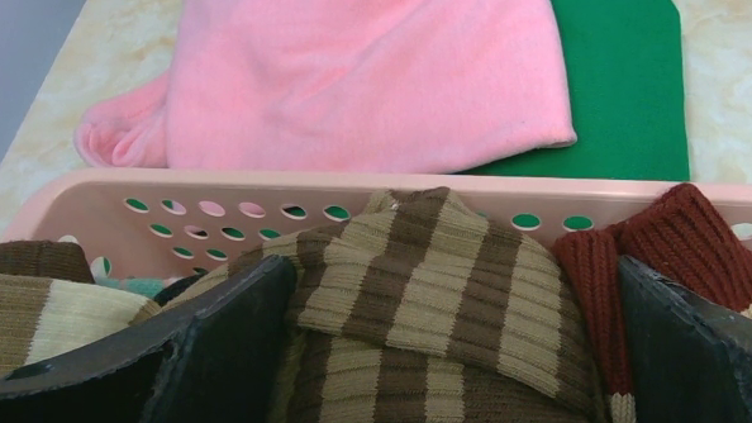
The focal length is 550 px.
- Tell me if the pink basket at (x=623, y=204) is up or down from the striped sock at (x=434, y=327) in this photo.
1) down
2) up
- 2
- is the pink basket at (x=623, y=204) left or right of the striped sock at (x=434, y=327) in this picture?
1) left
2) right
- 2
